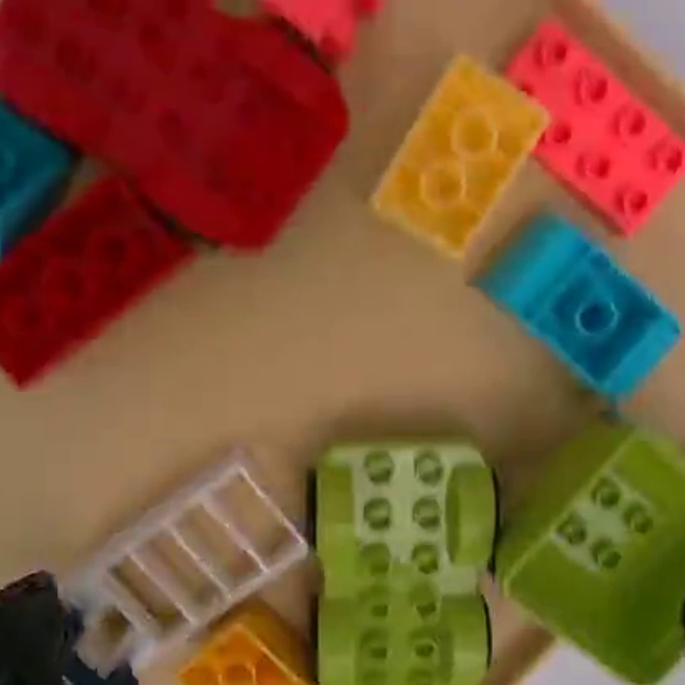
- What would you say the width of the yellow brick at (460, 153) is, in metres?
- 0.032 m, roughly.
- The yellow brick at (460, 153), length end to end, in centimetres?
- Maybe 5.1 cm.
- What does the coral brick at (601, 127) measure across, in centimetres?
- Looks like 3.4 cm.
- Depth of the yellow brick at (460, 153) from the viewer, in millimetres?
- Roughly 186 mm from the viewpoint.
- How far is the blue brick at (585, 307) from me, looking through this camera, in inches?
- The depth is 7.8 in.
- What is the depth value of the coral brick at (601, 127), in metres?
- 0.199 m from the camera.
